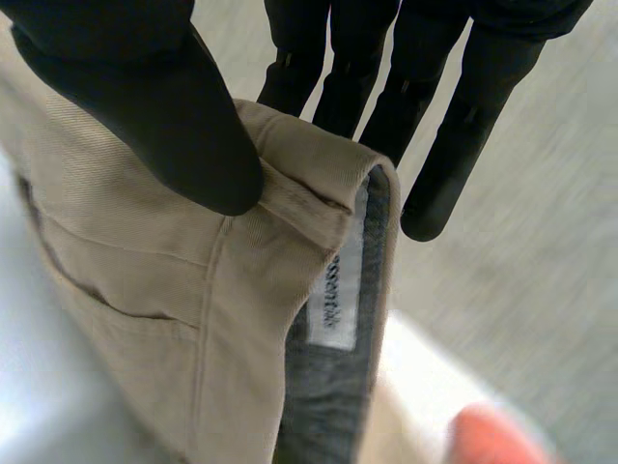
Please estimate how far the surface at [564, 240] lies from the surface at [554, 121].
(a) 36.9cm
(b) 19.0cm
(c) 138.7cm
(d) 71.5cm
b
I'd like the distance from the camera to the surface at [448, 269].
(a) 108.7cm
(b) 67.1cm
b
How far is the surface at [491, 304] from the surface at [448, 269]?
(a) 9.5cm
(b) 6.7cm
a
